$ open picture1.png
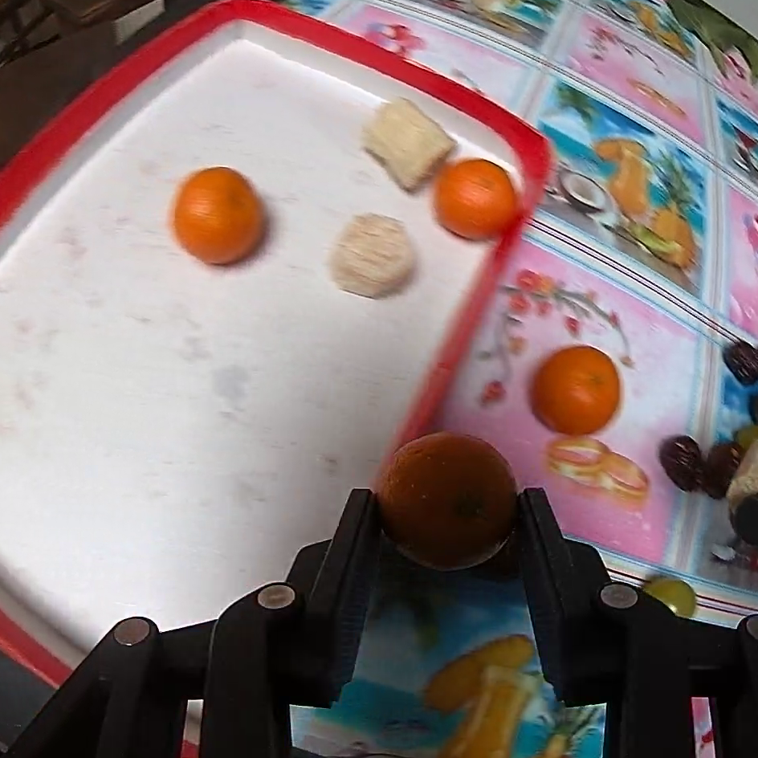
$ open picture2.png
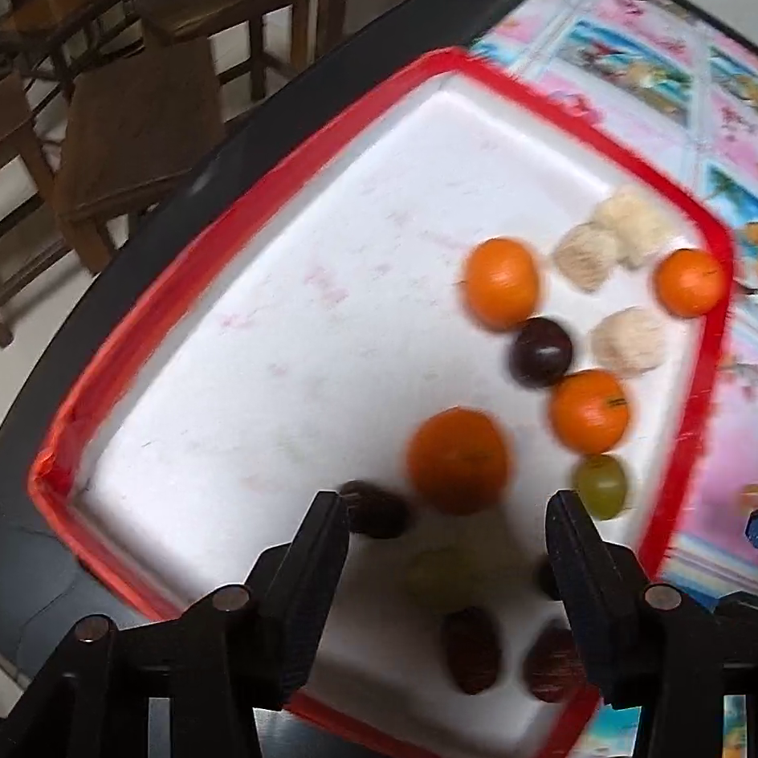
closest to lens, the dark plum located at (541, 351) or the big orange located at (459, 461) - The big orange.
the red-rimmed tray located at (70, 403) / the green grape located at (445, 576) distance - 0.136 metres.
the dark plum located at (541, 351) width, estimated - 0.025 metres.
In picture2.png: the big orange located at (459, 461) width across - 0.034 metres.
